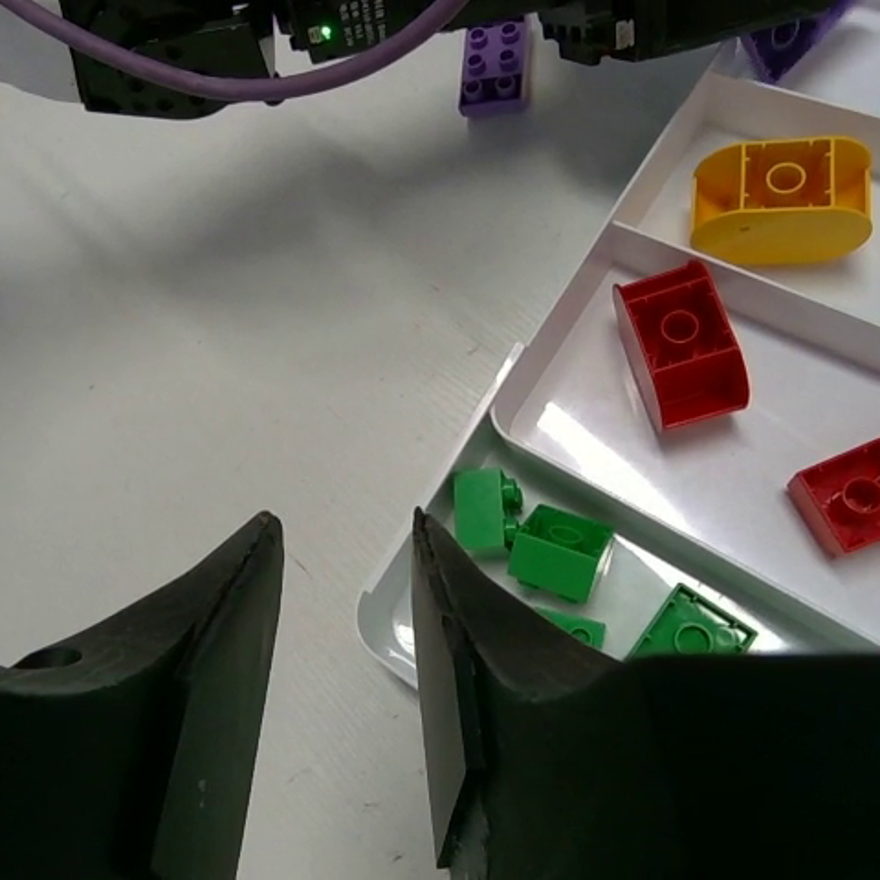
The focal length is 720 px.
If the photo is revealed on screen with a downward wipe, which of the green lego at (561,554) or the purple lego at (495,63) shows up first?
the purple lego
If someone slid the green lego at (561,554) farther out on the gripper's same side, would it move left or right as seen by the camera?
right
